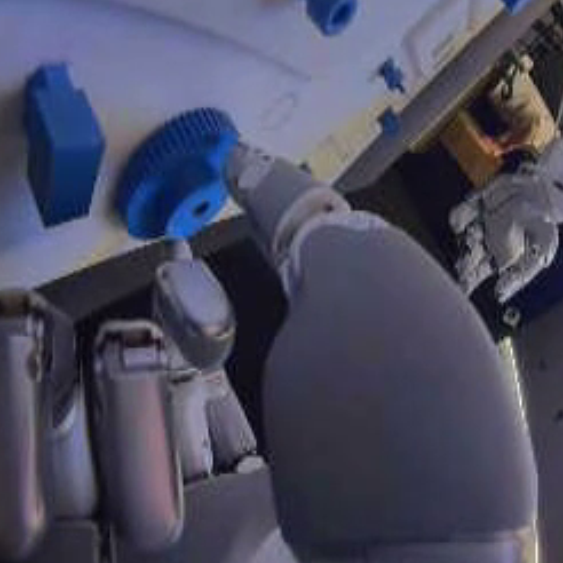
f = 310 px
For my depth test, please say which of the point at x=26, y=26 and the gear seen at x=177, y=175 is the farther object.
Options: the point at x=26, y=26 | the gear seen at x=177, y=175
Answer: the gear seen at x=177, y=175
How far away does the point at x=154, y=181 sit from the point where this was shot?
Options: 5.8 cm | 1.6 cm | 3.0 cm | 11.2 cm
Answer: 11.2 cm
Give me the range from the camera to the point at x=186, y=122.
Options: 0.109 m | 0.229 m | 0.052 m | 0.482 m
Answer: 0.109 m
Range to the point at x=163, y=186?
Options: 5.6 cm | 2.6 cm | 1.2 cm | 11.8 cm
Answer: 11.8 cm
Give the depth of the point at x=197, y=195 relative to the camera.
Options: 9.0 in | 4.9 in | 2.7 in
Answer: 4.9 in
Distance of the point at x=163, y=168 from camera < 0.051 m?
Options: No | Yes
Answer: No
